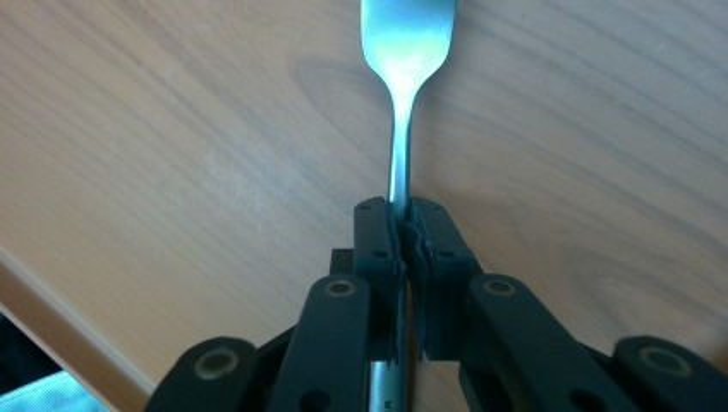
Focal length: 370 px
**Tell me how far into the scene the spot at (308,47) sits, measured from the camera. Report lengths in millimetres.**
About 119 millimetres.

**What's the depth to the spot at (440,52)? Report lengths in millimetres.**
About 86 millimetres.

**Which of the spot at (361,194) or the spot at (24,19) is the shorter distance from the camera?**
The spot at (361,194).

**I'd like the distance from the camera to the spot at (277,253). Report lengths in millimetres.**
About 131 millimetres.

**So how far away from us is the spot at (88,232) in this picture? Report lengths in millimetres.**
About 151 millimetres.

